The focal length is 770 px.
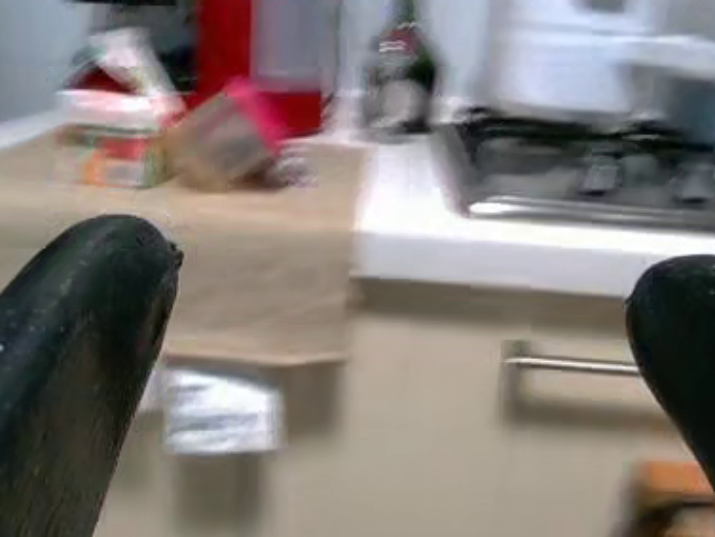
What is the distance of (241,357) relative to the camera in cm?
52.9

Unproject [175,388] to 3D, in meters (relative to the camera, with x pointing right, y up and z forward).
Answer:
(-0.125, -0.082, 0.532)

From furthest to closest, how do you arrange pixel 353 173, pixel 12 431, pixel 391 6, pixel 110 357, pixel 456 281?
pixel 391 6 > pixel 353 173 > pixel 456 281 > pixel 110 357 > pixel 12 431

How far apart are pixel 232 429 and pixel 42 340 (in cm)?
48.0

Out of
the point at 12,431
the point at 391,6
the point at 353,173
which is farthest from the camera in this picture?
the point at 391,6

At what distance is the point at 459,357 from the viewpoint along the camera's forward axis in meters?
0.564

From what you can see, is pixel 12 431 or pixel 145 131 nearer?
pixel 12 431

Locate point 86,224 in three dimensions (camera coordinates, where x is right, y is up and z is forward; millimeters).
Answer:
(-33, 5, 92)

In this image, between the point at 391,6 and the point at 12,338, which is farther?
the point at 391,6

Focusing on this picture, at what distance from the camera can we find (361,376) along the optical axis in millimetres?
571

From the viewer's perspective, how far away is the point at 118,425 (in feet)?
0.294

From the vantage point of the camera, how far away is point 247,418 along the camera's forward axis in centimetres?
53.5

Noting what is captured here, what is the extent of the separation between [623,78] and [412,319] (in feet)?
1.376

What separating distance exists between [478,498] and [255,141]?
0.319m

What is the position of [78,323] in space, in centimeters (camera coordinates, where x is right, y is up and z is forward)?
(-2.7, -0.5, 7.4)

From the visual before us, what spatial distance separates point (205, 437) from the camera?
53.2 centimetres

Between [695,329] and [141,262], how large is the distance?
0.066 meters

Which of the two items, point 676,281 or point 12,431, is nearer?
point 12,431

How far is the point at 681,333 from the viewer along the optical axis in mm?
94

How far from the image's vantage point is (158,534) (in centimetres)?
61.8

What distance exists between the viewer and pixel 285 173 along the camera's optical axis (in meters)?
0.587

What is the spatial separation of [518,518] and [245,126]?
1.192 feet

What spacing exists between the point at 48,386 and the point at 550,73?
31.69 inches
